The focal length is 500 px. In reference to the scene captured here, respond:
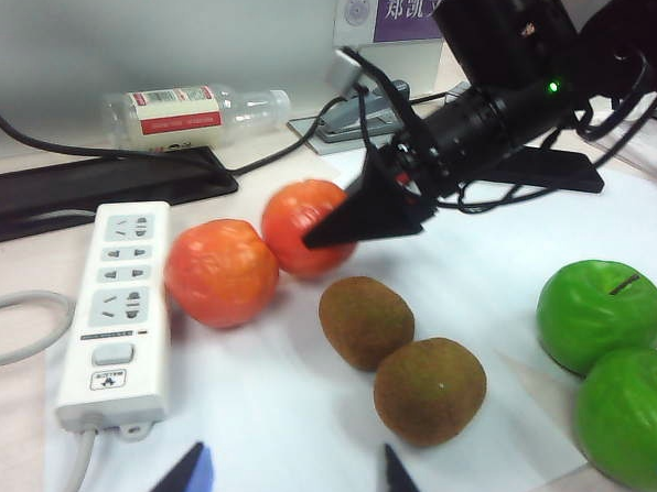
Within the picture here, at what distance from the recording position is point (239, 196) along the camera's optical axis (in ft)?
1.65

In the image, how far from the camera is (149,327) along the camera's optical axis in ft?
1.03

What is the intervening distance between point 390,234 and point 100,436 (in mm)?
212

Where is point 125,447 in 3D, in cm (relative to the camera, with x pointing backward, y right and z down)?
(-28.9, -11.6, 11.5)

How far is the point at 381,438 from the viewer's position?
0.30 m

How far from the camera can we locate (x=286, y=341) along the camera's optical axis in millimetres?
358

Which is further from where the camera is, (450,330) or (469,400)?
(450,330)

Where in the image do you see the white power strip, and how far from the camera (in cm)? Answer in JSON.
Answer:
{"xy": [114, 306], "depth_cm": 32.5}

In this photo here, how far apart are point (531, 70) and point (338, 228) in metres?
0.16

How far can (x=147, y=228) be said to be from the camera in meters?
0.39

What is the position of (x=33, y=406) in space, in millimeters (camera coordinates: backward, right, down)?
(-304, -176, 96)

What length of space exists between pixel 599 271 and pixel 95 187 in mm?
429

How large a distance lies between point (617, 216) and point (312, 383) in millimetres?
397

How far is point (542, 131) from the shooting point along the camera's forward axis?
33.1 centimetres

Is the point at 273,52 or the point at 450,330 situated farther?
the point at 273,52

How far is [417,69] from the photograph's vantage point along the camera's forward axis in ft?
2.36

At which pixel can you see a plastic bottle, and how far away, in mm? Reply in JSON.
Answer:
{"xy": [194, 107], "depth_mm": 527}

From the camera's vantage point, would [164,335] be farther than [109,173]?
No

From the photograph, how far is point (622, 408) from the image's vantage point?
267mm
